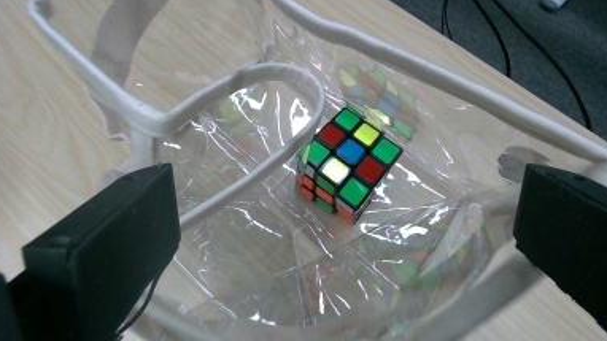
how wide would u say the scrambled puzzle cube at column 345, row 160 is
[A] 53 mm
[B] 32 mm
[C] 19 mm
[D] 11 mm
[A]
